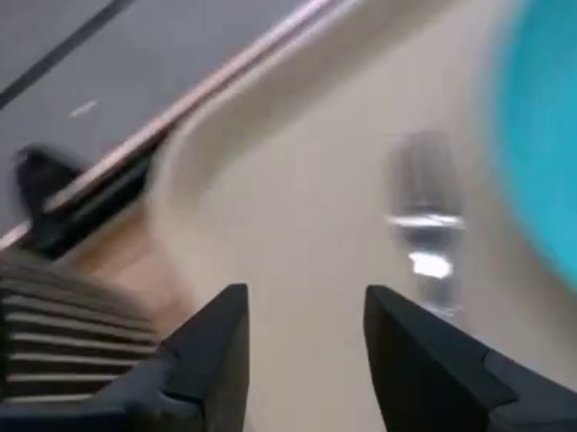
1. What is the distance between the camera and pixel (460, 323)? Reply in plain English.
I'd say 23.8 cm.
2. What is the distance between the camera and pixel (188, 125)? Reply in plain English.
I'd say 30.3 cm.
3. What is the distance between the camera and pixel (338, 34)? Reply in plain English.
I'd say 29.4 cm.
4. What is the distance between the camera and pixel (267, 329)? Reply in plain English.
I'd say 26.5 cm.
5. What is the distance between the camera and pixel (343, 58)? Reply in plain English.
I'd say 29.8 cm.
